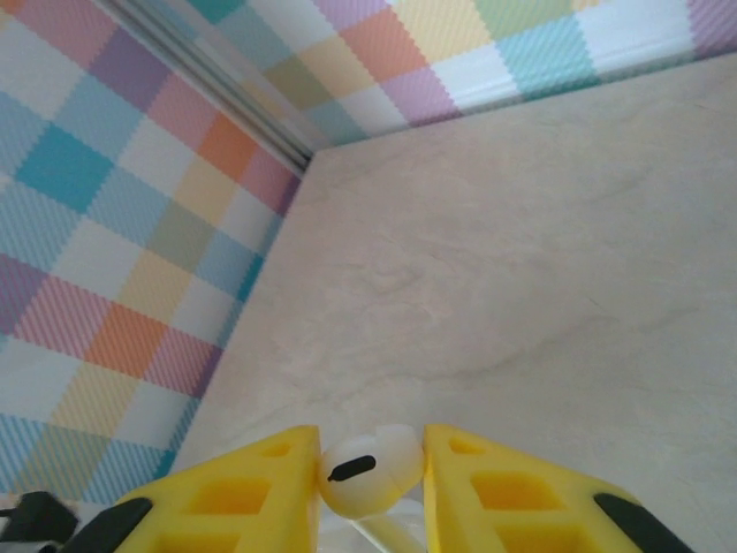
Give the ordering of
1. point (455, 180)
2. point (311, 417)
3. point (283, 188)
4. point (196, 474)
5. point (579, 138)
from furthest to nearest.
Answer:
point (283, 188), point (455, 180), point (311, 417), point (579, 138), point (196, 474)

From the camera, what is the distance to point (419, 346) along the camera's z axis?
474 millimetres

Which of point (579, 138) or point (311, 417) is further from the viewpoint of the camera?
point (311, 417)

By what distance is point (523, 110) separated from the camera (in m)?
0.539

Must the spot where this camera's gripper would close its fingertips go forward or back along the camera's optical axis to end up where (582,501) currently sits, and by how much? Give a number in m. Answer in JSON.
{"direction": "back", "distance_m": 0.032}

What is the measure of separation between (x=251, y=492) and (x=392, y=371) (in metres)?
0.416

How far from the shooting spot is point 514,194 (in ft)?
1.603

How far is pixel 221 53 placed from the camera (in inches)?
26.95

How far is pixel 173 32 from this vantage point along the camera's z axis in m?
0.662

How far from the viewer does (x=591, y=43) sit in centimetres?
46.5

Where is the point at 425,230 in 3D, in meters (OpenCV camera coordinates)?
(0.075, -0.057, 0.546)

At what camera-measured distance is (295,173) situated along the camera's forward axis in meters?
0.867

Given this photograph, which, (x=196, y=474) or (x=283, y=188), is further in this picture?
(x=283, y=188)

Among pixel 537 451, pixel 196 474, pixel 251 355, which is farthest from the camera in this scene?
pixel 251 355

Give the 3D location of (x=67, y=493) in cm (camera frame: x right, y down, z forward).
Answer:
(-39.6, 28.9, 60.0)

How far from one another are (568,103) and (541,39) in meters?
0.073

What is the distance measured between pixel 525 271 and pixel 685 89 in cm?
22.4

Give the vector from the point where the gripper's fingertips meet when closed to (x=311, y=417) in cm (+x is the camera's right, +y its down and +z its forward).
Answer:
(-6.1, 12.6, 42.9)

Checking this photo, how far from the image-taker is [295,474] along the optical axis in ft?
0.229

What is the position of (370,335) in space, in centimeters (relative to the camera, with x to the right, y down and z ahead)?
(0.8, 6.7, 52.4)

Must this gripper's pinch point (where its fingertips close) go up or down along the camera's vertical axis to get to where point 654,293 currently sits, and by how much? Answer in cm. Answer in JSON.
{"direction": "up", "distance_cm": 2.3}

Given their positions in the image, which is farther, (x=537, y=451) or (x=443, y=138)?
(x=443, y=138)

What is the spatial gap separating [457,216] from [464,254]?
0.057 metres

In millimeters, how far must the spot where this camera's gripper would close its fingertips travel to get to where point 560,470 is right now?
37

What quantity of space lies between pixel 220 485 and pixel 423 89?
24.26 inches

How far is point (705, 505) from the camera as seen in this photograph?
280 millimetres

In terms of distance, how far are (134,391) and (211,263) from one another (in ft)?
0.740
